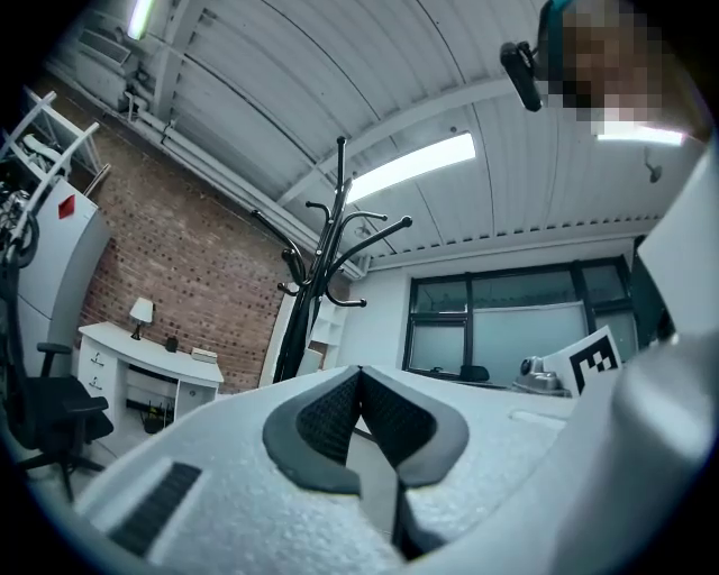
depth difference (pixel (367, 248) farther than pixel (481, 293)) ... 2.2 ft.
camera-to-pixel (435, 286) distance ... 8.9 ft.
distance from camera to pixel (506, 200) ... 4.6 ft.
